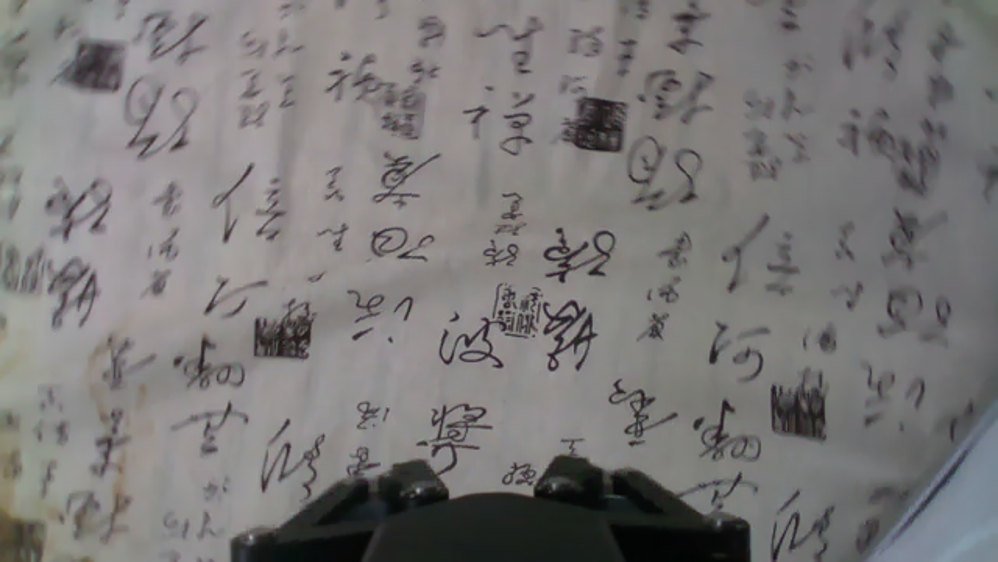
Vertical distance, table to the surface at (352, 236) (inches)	0.0
